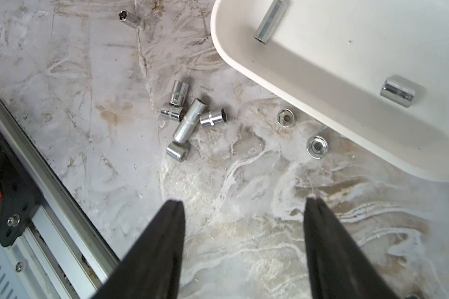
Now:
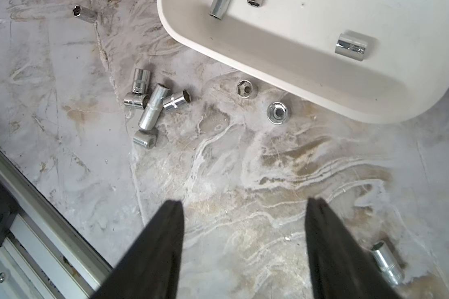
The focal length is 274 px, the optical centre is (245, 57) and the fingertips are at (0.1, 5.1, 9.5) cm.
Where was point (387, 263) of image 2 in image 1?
out of view
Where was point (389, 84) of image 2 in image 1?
[435, 135]
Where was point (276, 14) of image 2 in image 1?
[321, 47]
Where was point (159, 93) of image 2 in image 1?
[197, 108]
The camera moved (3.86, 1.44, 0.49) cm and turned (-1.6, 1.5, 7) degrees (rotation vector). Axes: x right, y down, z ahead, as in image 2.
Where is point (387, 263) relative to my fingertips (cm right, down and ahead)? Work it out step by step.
Match in image 1: out of view, so can't triangulate
Estimated depth ≈ 21.6 cm
Right of the camera ≈ 11.3 cm
Down from the camera ≈ 15.2 cm
Offset = (right, down, depth) - fingertips = (11.3, 15.2, 21.6) - (0.1, 5.1, 9.5) = (11.2, 10.1, 12.1) cm
Between the fingers? no
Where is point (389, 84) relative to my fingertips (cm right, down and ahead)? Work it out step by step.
Match in image 1: (435, 135)
Lens distortion: small
With the camera's turn undone = (435, 135) rotated by (1.6, -1.5, -7) degrees = (431, 103)
Parallax in x = 431 - 389 = 42 px
Pixels from centre = 431 - 245 = 186 px
Depth = (focal length × move right - pixels from centre × move ahead) / parallax = (274 × 3.86 - 186 × 0.49) / 42 = (1057.64 - 91.14) / 42 = 966.5 / 42 = 23.0 cm
Right of the camera ≈ 12.1 cm
Down from the camera ≈ 2.1 cm
Offset = (right, down, depth) - fingertips = (12.1, 2.1, 23.0) - (0.1, 5.1, 9.5) = (12.0, -3.0, 13.5) cm
Between the fingers? no
